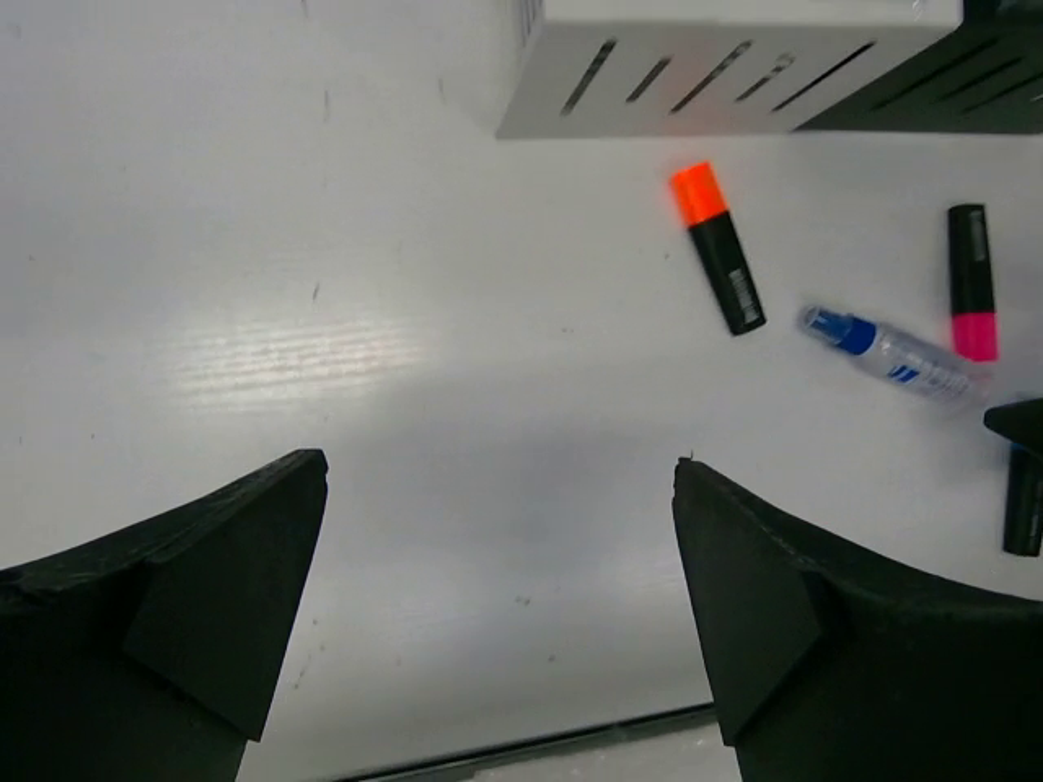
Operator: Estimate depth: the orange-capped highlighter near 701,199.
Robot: 375 mm
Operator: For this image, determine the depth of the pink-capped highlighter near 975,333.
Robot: 415 mm
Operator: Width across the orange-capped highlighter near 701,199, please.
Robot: 26 mm
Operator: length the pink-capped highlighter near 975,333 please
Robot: 102 mm
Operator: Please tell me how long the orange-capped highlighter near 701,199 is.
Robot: 103 mm
